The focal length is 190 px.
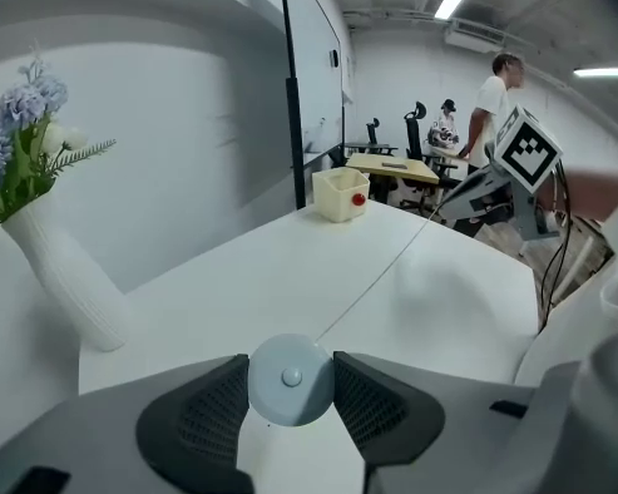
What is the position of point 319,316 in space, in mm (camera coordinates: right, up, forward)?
(15, -97, 252)

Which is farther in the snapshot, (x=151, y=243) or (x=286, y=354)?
(x=151, y=243)

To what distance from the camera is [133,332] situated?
8.11 inches

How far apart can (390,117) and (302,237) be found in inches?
164.59

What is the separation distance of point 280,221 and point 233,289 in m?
0.246

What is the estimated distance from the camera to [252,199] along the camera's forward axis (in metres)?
0.957

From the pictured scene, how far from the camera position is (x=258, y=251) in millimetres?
381

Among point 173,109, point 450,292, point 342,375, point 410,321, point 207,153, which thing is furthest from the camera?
point 207,153

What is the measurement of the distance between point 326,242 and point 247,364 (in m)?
0.335

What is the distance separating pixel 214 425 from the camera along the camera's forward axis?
5.2 centimetres

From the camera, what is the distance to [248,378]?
0.080 metres

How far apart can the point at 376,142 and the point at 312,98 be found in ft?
10.697

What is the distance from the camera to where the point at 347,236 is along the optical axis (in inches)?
16.63

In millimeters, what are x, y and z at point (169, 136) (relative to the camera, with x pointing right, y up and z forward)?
(-419, 355, 448)

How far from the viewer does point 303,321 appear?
0.246m

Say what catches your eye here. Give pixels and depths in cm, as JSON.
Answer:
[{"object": "round pale blue tape measure", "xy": [290, 380], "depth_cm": 8.1}, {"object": "thin white tape", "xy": [385, 271], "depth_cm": 32.6}]

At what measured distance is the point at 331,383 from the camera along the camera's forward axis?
8.7 centimetres

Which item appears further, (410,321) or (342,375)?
(410,321)
